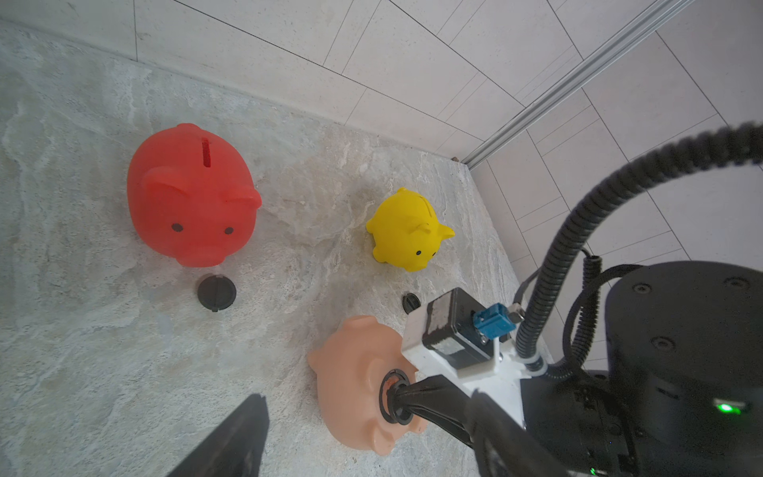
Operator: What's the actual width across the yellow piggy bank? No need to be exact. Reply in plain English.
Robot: It measures about 4 in.
